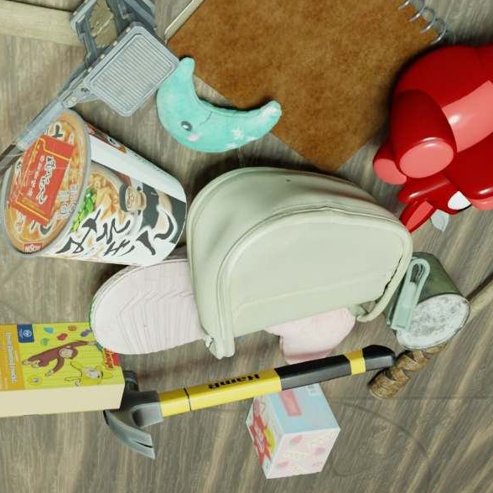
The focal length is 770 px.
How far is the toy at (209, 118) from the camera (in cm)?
65.4
